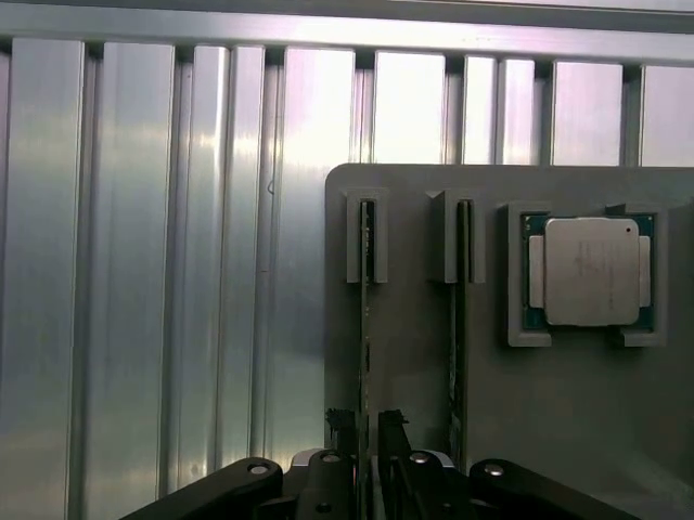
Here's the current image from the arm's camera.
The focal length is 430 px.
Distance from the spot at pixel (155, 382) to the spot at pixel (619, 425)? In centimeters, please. Straight line: 20.1 cm.
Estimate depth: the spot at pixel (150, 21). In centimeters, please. Maybe 18.7 cm.
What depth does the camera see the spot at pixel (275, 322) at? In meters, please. I'd say 0.185 m.
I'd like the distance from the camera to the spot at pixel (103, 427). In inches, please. Close to 7.3 in.
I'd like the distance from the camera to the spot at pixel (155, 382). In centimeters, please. I'd estimate 18.6 cm.
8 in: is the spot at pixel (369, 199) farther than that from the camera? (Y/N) N
